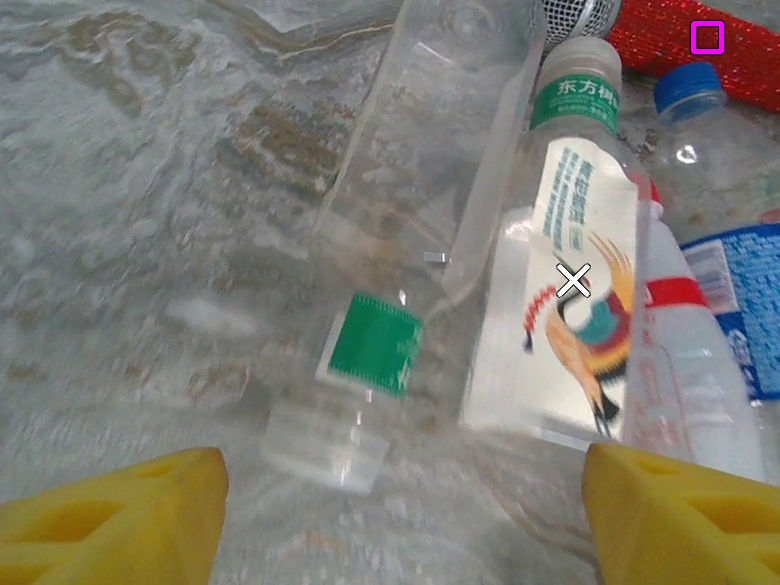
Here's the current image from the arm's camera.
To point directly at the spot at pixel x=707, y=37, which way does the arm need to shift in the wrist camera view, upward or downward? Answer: Up, in its own frame.
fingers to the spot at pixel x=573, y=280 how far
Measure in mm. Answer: It's 108 millimetres.
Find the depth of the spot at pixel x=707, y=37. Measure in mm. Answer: Looks like 261 millimetres.
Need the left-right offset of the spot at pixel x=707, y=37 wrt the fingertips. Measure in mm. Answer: It comes to 168 millimetres right.
